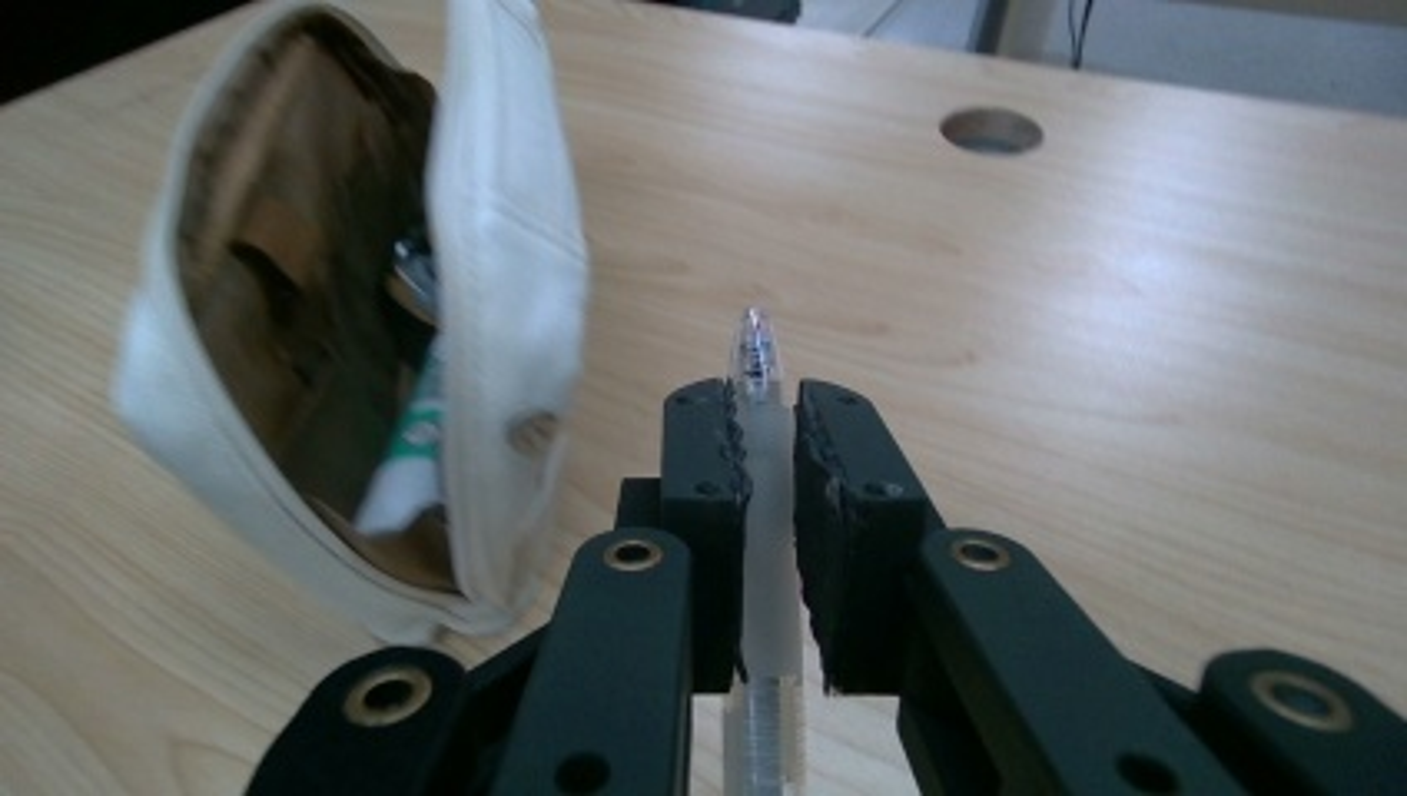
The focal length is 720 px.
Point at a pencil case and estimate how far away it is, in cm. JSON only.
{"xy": [277, 356], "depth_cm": 17.4}
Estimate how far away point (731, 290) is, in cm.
28.8
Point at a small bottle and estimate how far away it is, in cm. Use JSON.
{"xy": [406, 489], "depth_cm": 17.3}
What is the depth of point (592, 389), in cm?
25.7
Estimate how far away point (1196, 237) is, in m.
0.29
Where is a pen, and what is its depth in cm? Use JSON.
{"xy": [768, 721], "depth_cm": 8.5}
